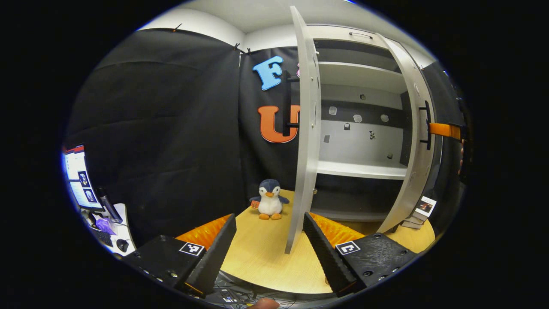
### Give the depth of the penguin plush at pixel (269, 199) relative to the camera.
64.0 centimetres.

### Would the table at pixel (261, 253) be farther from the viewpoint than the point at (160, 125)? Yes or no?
No.

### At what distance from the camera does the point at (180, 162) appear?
67.4 centimetres.

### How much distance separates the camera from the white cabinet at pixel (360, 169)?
42.9 centimetres.

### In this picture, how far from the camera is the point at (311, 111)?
19.9 centimetres.

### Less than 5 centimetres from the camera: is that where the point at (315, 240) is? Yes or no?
No.

